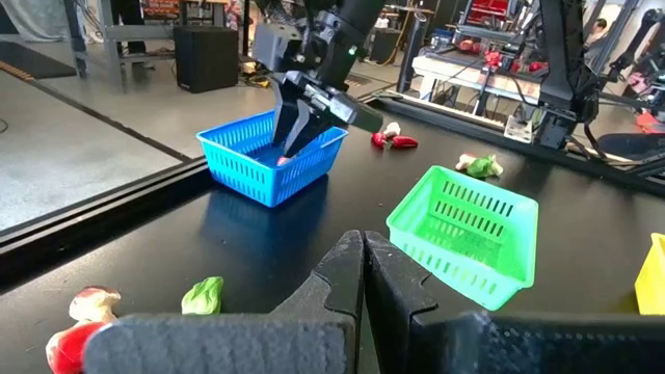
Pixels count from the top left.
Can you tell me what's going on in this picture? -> A robot gripper faces a dark tabletop with plastic baskets and scattered toy-like vegetables, while another robot arm reaches into one of the baskets in a workshop.
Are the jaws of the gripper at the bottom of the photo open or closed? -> The gripper's jaws look closed, with their tips together.
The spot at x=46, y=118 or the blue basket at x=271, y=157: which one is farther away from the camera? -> the spot at x=46, y=118
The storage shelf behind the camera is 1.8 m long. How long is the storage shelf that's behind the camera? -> The storage shelf is 1.8 m long.
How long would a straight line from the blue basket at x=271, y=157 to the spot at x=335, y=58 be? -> Around 16.1cm.
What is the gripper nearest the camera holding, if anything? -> Nothing
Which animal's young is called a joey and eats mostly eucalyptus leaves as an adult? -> The koala
